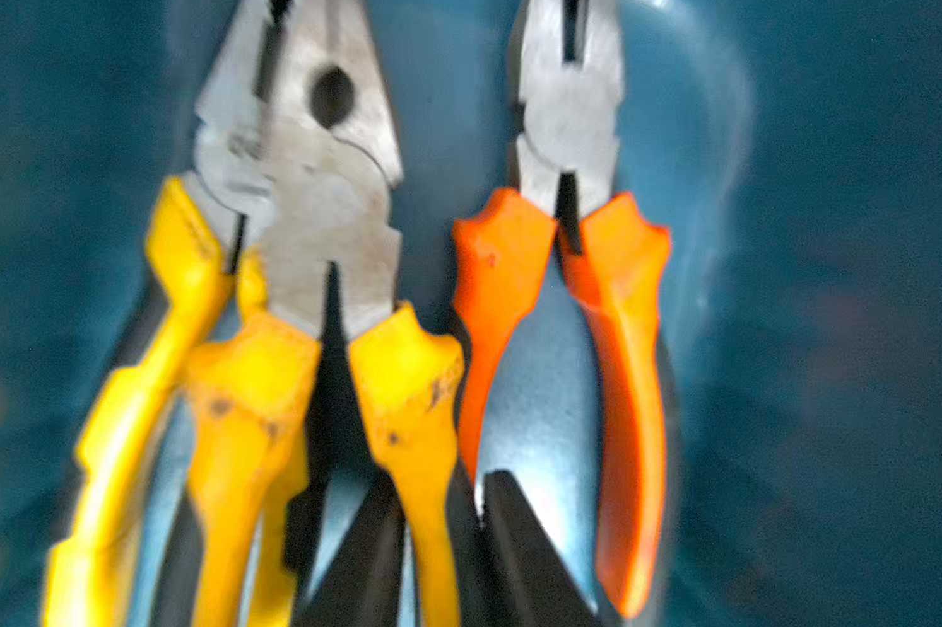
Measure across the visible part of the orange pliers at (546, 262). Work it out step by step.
Physical size ≈ 4.4 cm
Edge pixels: (457, 261), (665, 264)
Size in pixels = √((665 - 457)² + (264 - 261)²) = 208 px
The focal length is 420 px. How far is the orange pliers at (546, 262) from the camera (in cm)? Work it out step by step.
Depth = focal length × physical size / size in pixels = 420 × 4.4 / 208 = 8.9 cm
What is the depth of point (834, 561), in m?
0.07
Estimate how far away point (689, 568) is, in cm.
10.0
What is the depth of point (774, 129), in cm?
9.7
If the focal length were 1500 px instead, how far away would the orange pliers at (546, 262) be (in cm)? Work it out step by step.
Depth = focal length × physical size / size in pixels = 1500 × 4.4 / 208 = 31.7 cm
